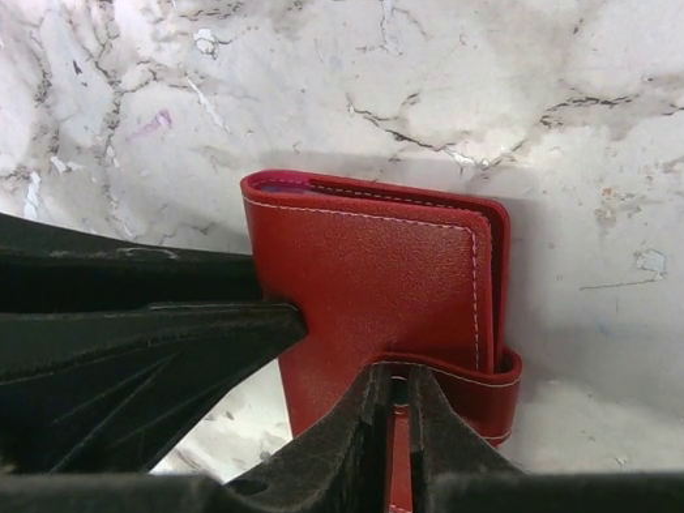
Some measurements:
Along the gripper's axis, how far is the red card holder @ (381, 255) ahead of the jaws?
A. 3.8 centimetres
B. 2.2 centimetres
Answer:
B
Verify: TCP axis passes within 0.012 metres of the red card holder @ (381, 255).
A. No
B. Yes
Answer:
A
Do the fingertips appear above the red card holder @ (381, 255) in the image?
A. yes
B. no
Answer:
B
